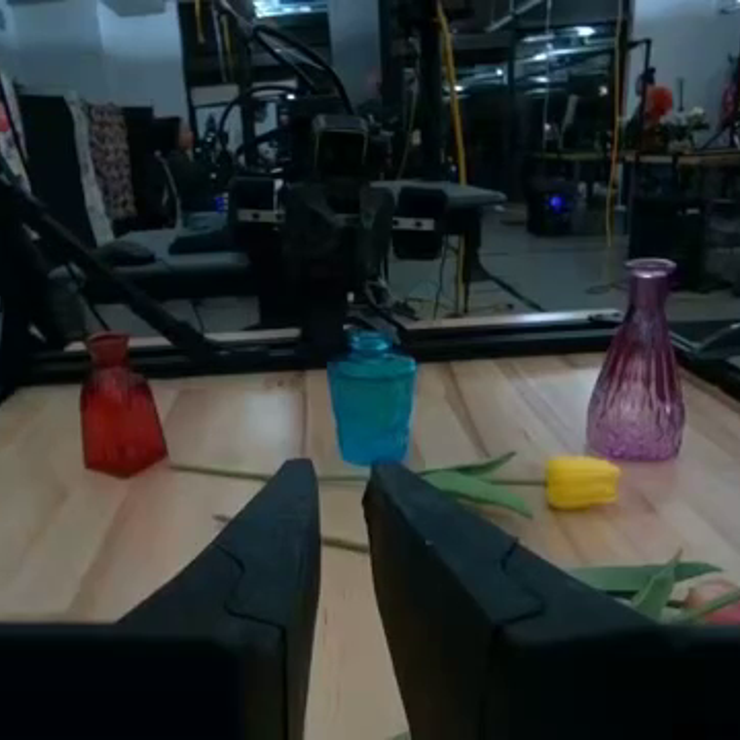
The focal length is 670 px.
Operator: Would pushing the red vase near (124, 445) to the left, as seen from the camera, move it toward the green leaf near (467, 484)?
Robot: no
Operator: When the red vase is pulled away from the green leaf, which side of the red vase goes last, left or right?
Robot: right
